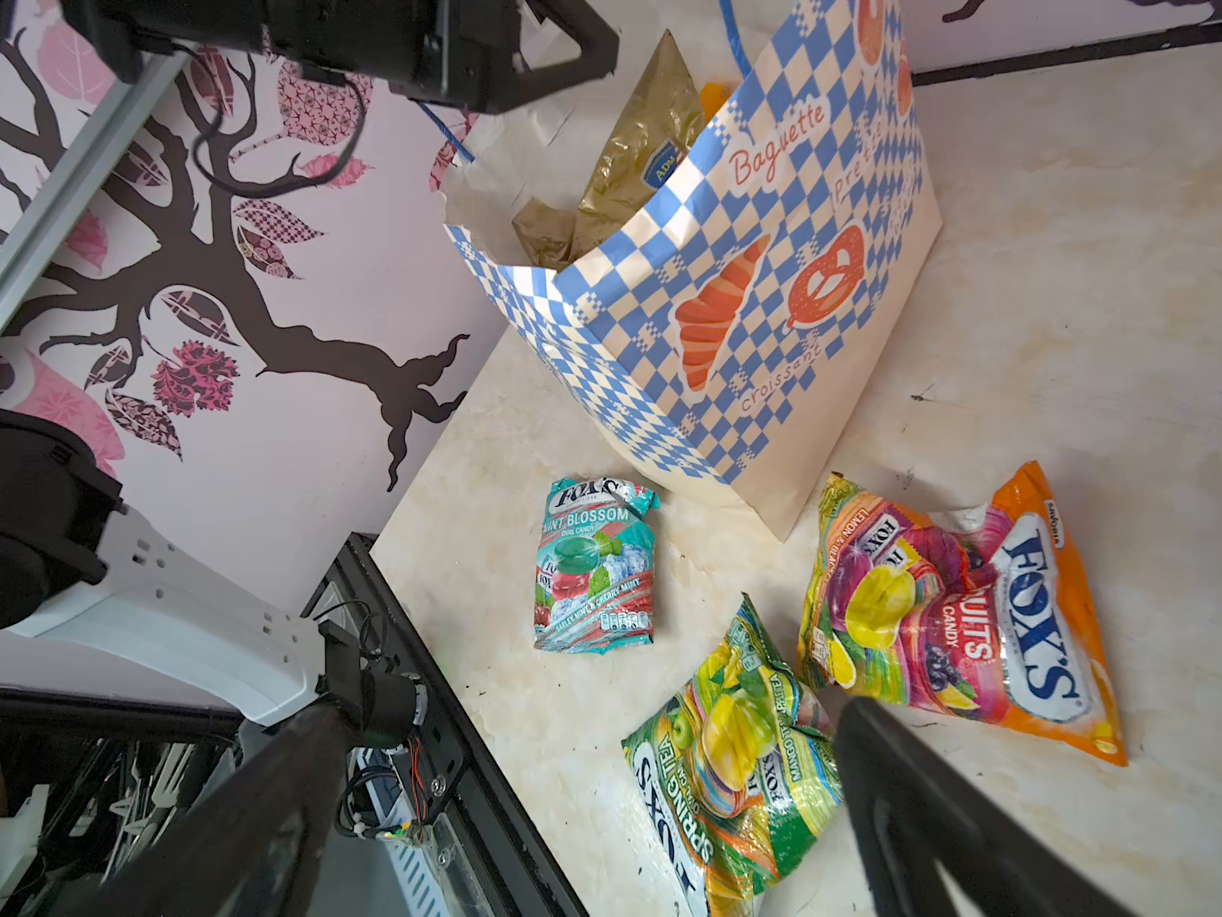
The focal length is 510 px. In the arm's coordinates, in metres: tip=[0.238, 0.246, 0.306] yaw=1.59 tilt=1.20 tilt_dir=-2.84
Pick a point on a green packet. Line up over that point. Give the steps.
Green packet: at (732, 766)
Going straight down, the gripper lands at: (886, 804)
Offset right in the picture ≈ -0.070 m
Offset up in the picture ≈ 0.018 m
Picture right, in the arm's axes = (cos(yaw), sin(yaw)) = (cos(1.59), sin(1.59)) = (-0.019, 1.000)
Picture up, in the arm's axes = (-sin(yaw), cos(yaw)) = (-1.000, -0.019)
Move = offset right × picture right + offset up × picture up = -0.070 × (-0.019, 1.000) + 0.018 × (-1.000, -0.019) = (-0.017, -0.070) m
Target = tip + move = (0.238, 0.246) + (-0.017, -0.070) = (0.221, 0.176) m
Length of the move = √((-0.017)² + (-0.070)²) = 0.072 m
Lined up before moving (within 0.02 m)? 0.072 ≥ 0.02, so no
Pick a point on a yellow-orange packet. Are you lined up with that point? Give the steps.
Yellow-orange packet: at (946, 613)
Going straight down, the gripper lands at: (886, 804)
Offset right in the picture ≈ 0.062 m
Offset up in the picture ≈ 0.072 m
Picture right, in the arm's axes = (cos(yaw), sin(yaw)) = (cos(1.59), sin(1.59)) = (-0.019, 1.000)
Picture up, in the arm's axes = (-sin(yaw), cos(yaw)) = (-1.000, -0.019)
Move = offset right × picture right + offset up × picture up = 0.062 × (-0.019, 1.000) + 0.072 × (-1.000, -0.019) = (-0.073, 0.061) m
Target = tip + move = (0.238, 0.246) + (-0.073, 0.061) = (0.165, 0.307) m
Length of the move = √((-0.073)² + 0.061²) = 0.095 m
Lined up (within 0.02 m)? 0.095 ≥ 0.02, so no
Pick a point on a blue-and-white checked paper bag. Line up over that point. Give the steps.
Blue-and-white checked paper bag: at (803, 163)
Going straight down, the gripper lands at: (886, 804)
Offset right in the picture ≈ 0.075 m (as if seen from straight overhead; perspective puts the point's pixel left of the landing spot)
Offset up in the picture ≈ 0.211 m
Picture right, in the arm's axes = (cos(yaw), sin(yaw)) = (cos(1.59), sin(1.59)) = (-0.019, 1.000)
Picture up, in the arm's axes = (-sin(yaw), cos(yaw)) = (-1.000, -0.019)
Move = offset right × picture right + offset up × picture up = 0.075 × (-0.019, 1.000) + 0.211 × (-1.000, -0.019) = (-0.212, 0.071) m
Target = tip + move = (0.238, 0.246) + (-0.212, 0.071) = (0.026, 0.317) m
Length of the move = √((-0.212)² + 0.071²) = 0.224 m
Lined up before moving (within 0.02 m)? 0.224 ≥ 0.02, so no
